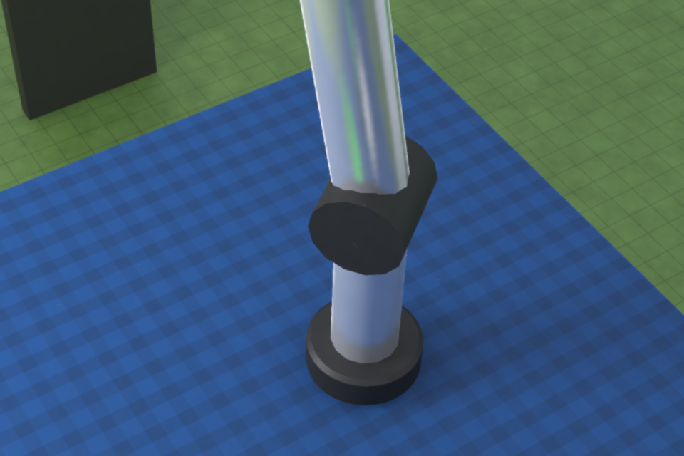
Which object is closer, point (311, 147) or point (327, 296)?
point (327, 296)

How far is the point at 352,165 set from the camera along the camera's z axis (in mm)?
975

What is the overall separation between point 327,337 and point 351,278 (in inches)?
4.24

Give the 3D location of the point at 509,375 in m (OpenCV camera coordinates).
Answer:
(0.144, 0.128, 1.178)

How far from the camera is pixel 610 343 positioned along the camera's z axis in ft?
3.954

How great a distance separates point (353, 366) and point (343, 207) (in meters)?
0.196

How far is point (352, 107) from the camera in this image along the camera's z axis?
93.6 centimetres

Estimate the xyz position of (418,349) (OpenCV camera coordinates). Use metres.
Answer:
(0.065, 0.103, 1.152)

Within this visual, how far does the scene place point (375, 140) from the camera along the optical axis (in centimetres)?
95.8

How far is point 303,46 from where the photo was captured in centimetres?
290.1

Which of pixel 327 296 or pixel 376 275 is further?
pixel 327 296

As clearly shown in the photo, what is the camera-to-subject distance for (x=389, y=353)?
114.1cm

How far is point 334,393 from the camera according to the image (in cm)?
114.7

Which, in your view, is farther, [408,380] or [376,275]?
[408,380]

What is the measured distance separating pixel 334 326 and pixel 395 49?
0.438 meters

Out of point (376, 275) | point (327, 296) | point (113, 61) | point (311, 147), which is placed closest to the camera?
point (376, 275)

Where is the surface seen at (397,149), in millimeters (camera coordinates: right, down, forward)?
(40, -56, 979)

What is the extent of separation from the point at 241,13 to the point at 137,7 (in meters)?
0.345

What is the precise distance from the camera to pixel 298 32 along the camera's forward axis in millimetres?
2933

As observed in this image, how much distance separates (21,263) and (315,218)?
36.5cm

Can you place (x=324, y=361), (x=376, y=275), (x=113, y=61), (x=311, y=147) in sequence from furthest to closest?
1. (x=113, y=61)
2. (x=311, y=147)
3. (x=324, y=361)
4. (x=376, y=275)

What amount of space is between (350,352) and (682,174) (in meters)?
1.690

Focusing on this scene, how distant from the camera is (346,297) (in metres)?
1.086
